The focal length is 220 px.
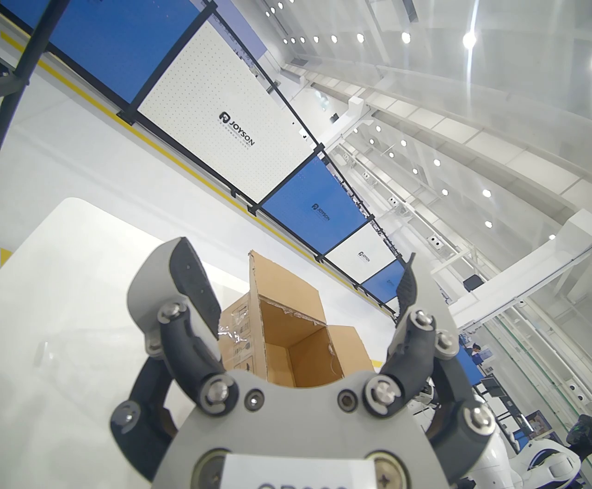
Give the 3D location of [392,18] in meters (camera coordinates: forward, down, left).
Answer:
(4.732, -5.244, -2.109)

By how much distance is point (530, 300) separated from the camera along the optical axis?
551.1 centimetres

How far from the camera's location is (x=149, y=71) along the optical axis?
1705mm

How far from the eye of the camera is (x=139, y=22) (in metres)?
1.497

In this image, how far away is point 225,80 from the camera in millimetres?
1896

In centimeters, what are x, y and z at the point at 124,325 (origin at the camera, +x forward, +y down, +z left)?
(38.7, 14.8, 32.3)

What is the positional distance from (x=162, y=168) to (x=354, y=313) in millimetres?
3165

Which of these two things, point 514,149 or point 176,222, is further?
point 514,149

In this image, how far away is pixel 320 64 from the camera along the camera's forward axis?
7474 mm

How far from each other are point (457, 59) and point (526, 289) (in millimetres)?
4975

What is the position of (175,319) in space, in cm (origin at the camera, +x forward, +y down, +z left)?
(7.6, 2.6, 4.5)

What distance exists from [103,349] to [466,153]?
7374 mm

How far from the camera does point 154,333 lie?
7.6 centimetres

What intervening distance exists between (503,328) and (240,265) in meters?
7.391

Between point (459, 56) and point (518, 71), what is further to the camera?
point (459, 56)

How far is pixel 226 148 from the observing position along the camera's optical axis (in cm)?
226.6

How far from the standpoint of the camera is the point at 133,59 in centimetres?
163.1

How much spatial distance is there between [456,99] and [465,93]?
30.0 cm

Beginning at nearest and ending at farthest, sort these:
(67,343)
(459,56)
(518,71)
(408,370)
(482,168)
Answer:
(408,370)
(67,343)
(518,71)
(459,56)
(482,168)

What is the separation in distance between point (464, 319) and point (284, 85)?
354.23 inches

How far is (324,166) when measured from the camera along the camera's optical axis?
269.8 cm

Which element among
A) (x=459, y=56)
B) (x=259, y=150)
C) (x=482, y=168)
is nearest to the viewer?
(x=259, y=150)

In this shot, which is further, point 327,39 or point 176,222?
point 327,39
